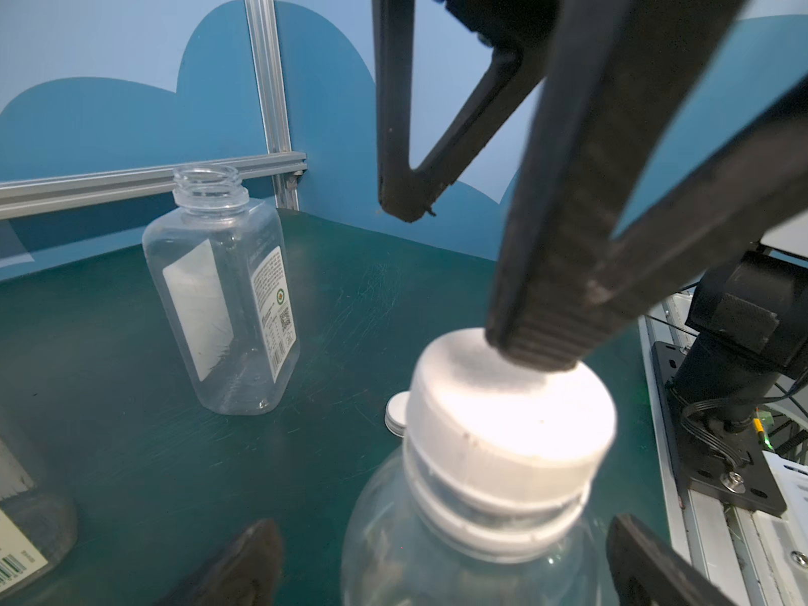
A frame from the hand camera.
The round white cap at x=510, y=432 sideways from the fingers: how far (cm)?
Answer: right: 1.1 cm
